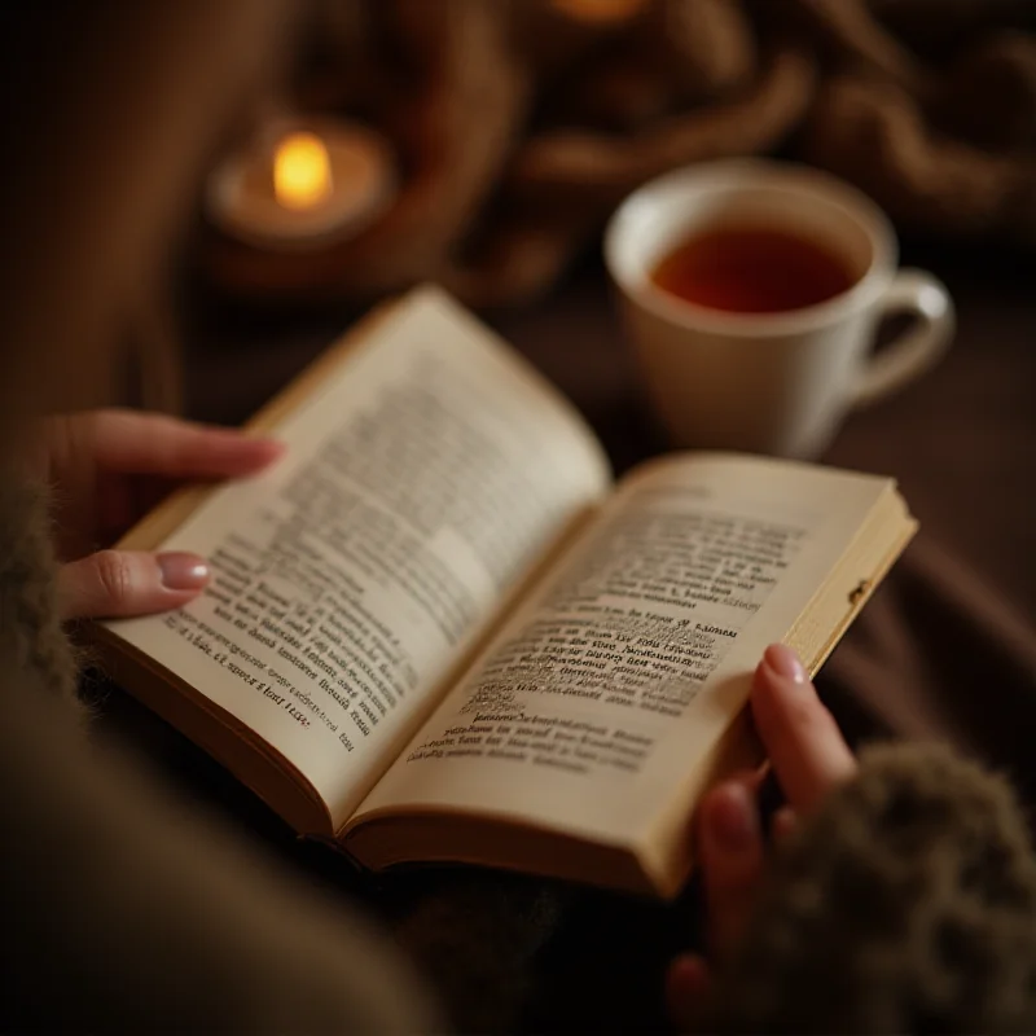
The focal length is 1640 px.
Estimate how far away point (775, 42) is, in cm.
57.7
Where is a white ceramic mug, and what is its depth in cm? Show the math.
Position in the image: (778, 347)
Edges: (605, 249), (926, 368)
Size in the image = √((926 − 605)² + (368 − 249)²) = 342 px
True size ≈ 10.7 cm
Distance = focal length × true size / size in the image = 1640 × 10.7 / 342 = 51.3 cm
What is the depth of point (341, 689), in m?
0.414
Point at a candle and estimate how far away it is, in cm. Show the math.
Position in the image: (302, 184)
Edges: (206, 206), (393, 163)
Size in the image = √((393 − 206)² + (206 − 163)²) = 192 px
True size ≈ 6.8 cm
Distance = focal length × true size / size in the image = 1640 × 6.8 / 192 = 58.1 cm
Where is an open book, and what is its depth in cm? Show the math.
Position in the image: (487, 613)
Edges: (105, 626), (850, 613)
Size in the image = √((850 − 105)² + (626 − 613)²) = 745 px
True size ≈ 19.2 cm
Distance = focal length × true size / size in the image = 1640 × 19.2 / 745 = 42.3 cm
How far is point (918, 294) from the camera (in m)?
0.516
